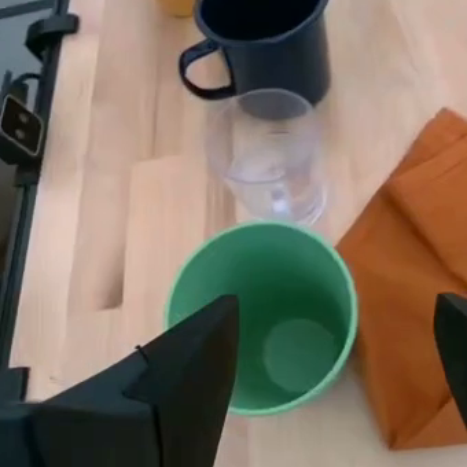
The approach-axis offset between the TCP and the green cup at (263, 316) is 15.6 centimeters.
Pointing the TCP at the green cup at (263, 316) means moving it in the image down.
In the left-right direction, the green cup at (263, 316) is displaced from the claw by 3.0 centimeters left.
